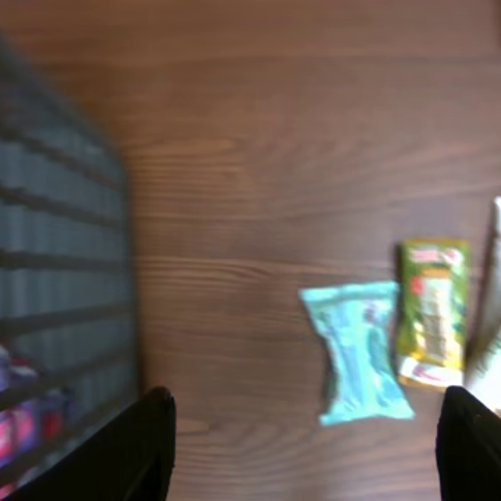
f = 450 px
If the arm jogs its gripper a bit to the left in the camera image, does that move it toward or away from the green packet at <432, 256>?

away from

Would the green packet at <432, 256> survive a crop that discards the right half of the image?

no

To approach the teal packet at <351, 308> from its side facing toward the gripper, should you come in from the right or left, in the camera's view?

left

